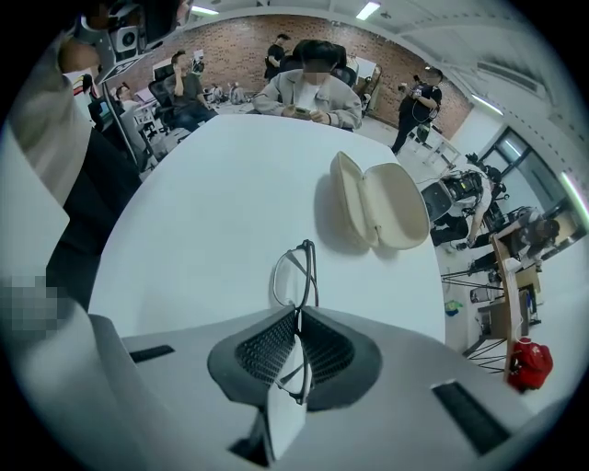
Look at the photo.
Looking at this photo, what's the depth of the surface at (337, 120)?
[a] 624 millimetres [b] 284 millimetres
a
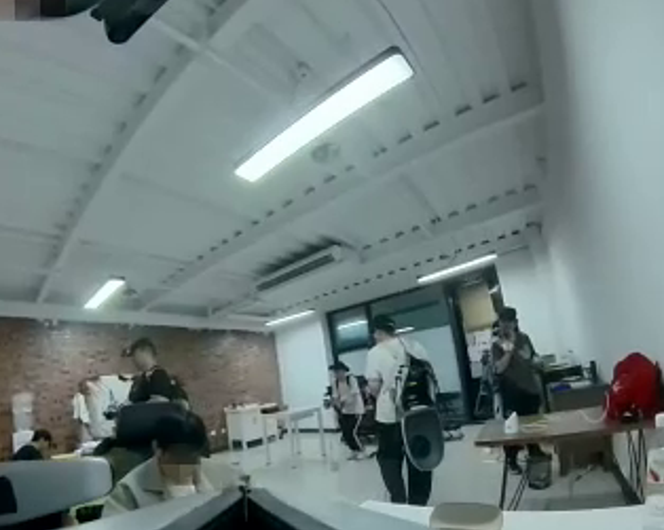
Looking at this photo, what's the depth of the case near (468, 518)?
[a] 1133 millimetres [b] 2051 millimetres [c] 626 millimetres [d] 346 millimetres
c
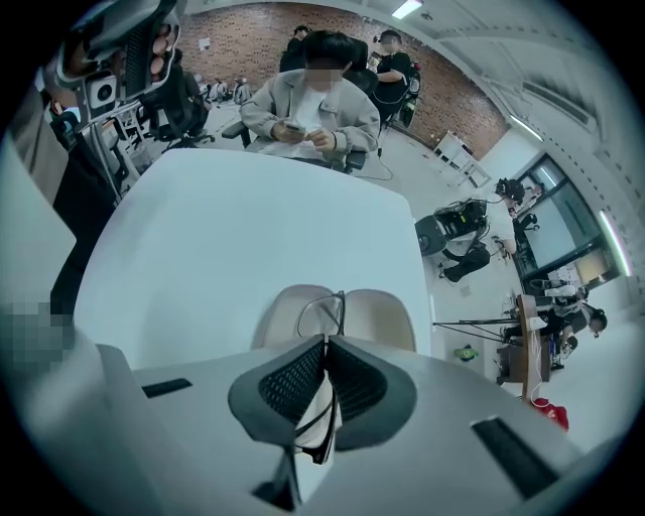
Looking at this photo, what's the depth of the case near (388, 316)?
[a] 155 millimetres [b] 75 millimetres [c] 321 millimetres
a
